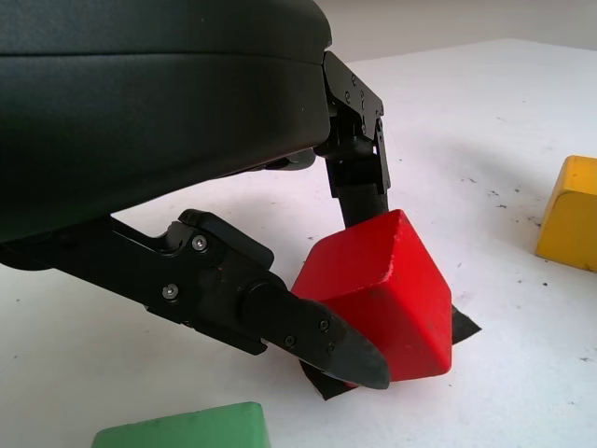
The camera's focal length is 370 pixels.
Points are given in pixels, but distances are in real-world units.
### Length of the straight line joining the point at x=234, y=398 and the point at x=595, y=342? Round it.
16 cm

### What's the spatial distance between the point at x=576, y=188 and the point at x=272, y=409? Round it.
18 cm

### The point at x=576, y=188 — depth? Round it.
19 cm

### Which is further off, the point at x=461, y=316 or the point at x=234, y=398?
the point at x=461, y=316

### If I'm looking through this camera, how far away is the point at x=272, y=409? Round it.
15 cm

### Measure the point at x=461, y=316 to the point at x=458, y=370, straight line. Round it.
3 cm

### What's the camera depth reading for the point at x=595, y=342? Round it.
16 cm

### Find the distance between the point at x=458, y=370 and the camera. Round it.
16 cm

